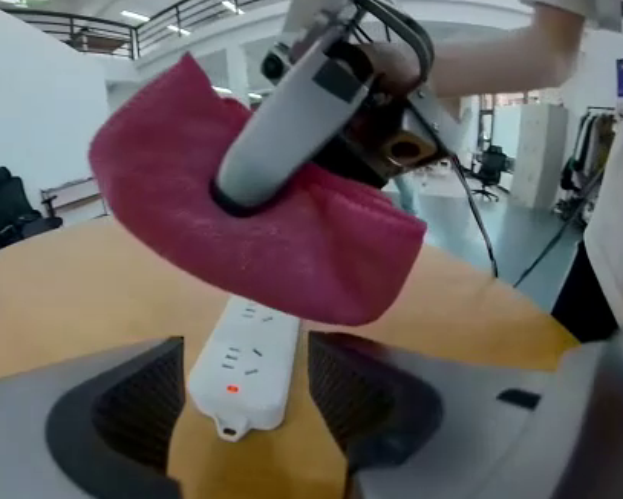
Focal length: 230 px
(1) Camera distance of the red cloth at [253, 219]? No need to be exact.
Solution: About 0.11 m.
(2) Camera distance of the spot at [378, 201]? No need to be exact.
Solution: About 0.12 m.
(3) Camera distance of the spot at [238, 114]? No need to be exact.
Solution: About 0.10 m.
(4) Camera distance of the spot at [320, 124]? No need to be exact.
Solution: About 0.10 m.
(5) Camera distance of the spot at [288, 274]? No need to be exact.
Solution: About 0.11 m.
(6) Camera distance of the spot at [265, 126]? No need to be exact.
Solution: About 0.10 m.
